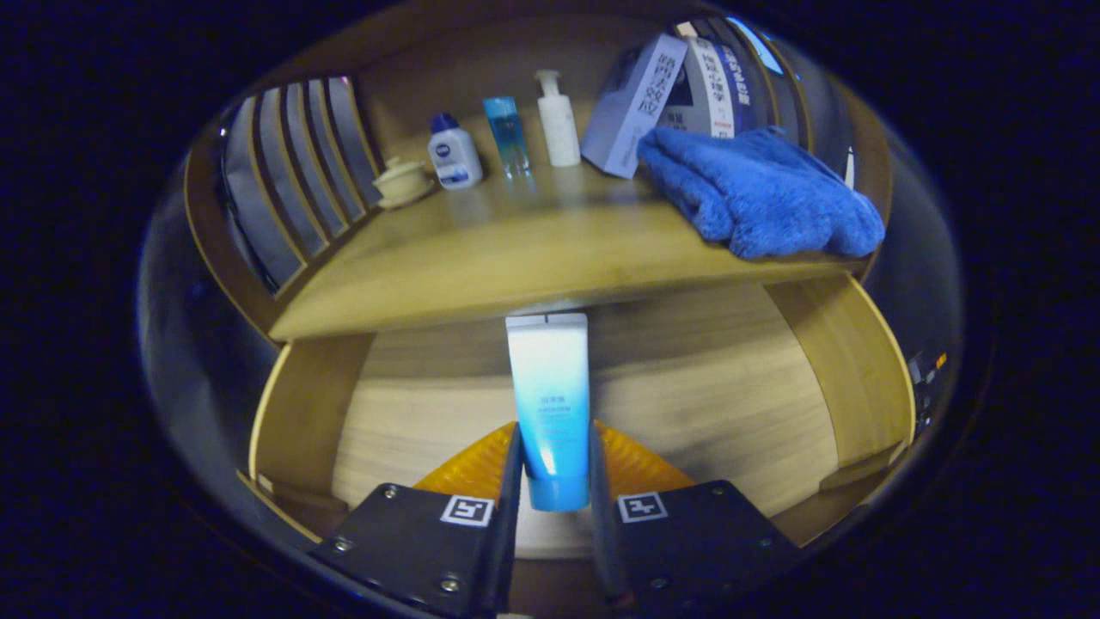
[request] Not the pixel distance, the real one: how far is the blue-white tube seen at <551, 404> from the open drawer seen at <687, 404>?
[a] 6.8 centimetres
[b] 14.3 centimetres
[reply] [b] 14.3 centimetres
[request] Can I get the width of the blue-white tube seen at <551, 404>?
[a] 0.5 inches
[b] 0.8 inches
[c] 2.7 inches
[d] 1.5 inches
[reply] [d] 1.5 inches
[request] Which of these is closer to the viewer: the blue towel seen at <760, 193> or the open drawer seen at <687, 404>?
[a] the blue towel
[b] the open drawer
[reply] [a] the blue towel
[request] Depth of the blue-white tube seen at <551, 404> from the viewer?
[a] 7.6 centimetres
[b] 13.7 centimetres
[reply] [b] 13.7 centimetres
